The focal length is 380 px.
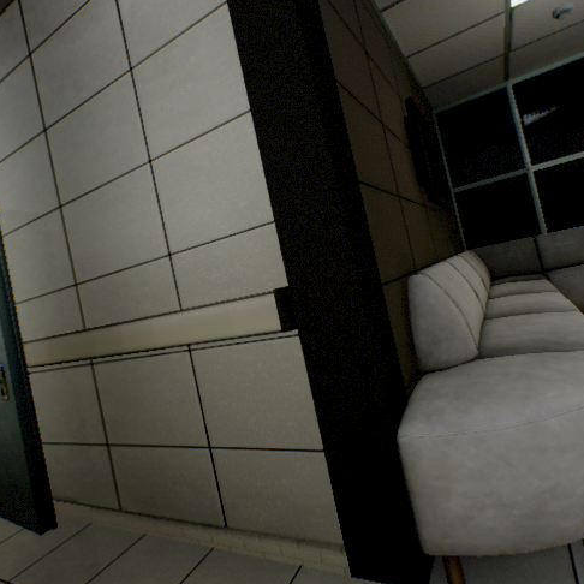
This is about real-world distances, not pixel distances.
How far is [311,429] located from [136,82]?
1875 millimetres

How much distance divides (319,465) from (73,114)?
2274 mm

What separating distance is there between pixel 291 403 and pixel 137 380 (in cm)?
97

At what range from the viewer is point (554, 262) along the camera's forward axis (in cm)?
511

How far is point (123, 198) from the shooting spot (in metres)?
2.03

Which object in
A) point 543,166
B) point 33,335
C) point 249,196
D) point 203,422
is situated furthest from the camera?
point 543,166

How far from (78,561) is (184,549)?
602mm

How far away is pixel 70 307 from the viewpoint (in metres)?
2.37

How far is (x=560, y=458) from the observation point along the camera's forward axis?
134 cm

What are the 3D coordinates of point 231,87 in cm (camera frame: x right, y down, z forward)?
(-27, -90, 162)

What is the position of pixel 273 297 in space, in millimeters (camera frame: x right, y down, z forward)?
(-78, 18, 1605)

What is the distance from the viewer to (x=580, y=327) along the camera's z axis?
221 cm

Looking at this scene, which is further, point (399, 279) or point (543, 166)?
point (543, 166)

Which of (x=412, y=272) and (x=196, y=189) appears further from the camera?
(x=412, y=272)

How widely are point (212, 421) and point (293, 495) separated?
0.51 m

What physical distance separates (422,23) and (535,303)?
270 centimetres

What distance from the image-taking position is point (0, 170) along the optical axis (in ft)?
8.44

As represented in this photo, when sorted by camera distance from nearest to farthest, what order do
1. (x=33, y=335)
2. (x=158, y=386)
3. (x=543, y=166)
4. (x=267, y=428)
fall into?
1. (x=267, y=428)
2. (x=158, y=386)
3. (x=33, y=335)
4. (x=543, y=166)

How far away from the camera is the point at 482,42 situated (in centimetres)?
404

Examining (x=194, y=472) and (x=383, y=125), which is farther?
(x=383, y=125)

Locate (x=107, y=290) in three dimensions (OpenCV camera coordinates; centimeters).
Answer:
(-105, -2, 218)

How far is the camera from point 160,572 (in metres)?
1.89

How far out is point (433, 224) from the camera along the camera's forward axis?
11.8 feet
